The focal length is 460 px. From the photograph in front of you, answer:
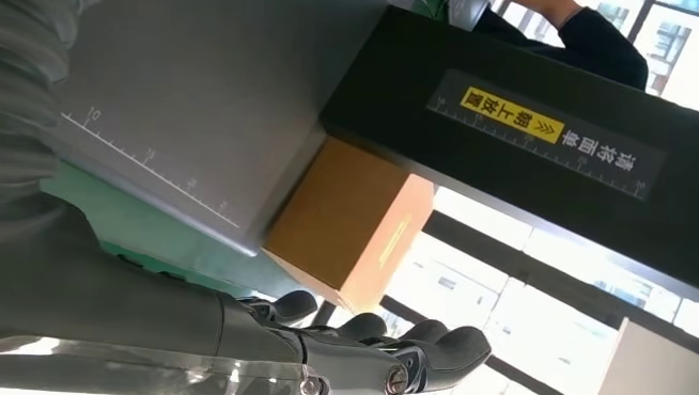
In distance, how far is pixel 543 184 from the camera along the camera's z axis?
1.280ft

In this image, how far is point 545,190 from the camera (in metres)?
0.39

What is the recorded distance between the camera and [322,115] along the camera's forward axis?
1.518 ft

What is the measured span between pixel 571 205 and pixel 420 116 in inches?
6.13

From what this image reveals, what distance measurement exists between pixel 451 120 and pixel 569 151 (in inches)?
4.20

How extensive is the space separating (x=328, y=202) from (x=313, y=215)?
21 mm

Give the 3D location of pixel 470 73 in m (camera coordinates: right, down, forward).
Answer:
(0.116, -0.118, 0.436)

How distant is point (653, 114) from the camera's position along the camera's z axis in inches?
15.22

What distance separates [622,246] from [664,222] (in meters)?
0.04

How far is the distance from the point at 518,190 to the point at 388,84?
0.530 ft

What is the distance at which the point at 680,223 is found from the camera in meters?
0.36

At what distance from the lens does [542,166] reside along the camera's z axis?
39.5 cm

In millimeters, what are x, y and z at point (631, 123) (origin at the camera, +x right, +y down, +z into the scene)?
(244, -64, 388)

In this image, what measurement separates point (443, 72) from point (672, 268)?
259 millimetres

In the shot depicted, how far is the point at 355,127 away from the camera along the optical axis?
0.45 metres

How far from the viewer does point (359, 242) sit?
1.538 ft

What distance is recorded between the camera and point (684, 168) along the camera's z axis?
0.37 m

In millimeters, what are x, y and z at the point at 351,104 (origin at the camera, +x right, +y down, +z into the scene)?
(2, -92, 457)
